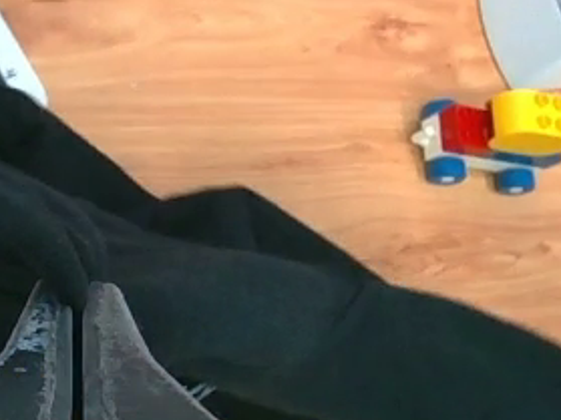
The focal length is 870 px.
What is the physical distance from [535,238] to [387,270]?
146 mm

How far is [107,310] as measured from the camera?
0.397ft

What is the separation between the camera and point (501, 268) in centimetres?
71.2

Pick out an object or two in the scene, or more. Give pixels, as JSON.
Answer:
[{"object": "black cloth", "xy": [266, 306]}]

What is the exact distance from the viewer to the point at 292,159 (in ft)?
2.121

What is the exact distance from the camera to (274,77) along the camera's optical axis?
0.659 metres

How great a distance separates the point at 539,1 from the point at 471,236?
0.195 metres

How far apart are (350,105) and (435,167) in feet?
0.255

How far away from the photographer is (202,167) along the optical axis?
0.608m

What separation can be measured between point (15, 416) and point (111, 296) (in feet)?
0.156

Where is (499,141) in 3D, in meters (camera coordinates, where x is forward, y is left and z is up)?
(0.662, -0.150, 0.049)

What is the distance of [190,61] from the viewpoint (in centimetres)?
62.7

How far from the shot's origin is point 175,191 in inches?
23.27

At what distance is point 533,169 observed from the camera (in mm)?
717

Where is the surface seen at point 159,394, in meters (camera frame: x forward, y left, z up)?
(0.093, 0.013, -0.020)
